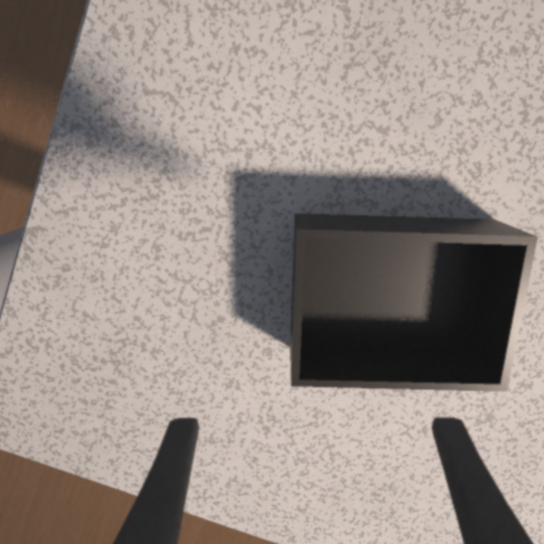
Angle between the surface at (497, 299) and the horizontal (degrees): 90 deg
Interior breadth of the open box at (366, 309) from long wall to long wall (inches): 2.2 inches
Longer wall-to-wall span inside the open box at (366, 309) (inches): 3.1 inches
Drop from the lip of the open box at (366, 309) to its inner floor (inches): 1.2 inches
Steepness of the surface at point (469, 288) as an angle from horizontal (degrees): 0 deg
